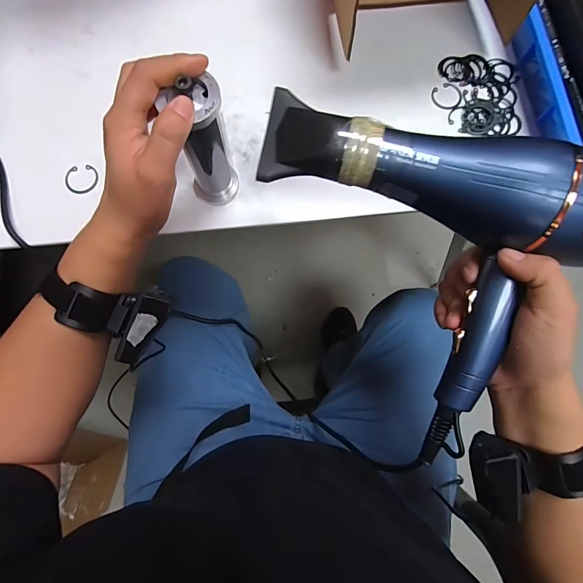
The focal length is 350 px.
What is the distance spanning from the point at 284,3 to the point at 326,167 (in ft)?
1.08

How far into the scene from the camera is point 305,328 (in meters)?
1.07

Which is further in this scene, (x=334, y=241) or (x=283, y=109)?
(x=334, y=241)

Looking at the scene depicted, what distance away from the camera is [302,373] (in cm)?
103.0

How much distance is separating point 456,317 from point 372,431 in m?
0.26

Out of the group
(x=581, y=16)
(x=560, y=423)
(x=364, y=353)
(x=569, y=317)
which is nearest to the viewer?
(x=569, y=317)

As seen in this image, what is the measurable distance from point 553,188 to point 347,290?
885mm

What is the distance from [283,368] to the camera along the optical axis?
1028mm

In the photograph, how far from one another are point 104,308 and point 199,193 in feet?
0.54

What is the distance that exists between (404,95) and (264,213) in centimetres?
22.0

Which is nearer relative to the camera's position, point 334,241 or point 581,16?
point 581,16

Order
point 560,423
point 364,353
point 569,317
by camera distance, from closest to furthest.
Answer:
point 569,317
point 560,423
point 364,353

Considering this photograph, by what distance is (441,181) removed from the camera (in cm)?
24.2

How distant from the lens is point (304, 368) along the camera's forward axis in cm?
105.1

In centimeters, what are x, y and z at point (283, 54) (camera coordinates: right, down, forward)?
(-1.1, -29.1, 41.9)

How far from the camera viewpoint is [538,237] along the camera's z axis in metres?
0.24

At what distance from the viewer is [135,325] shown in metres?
0.30

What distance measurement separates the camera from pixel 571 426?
0.26m

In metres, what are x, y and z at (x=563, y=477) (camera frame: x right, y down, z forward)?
(0.200, 0.136, 0.261)

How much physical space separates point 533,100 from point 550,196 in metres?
0.27

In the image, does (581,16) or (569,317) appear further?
(581,16)

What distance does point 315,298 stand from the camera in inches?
43.14

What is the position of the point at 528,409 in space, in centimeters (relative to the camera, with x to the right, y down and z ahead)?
(18.0, 9.0, 26.9)
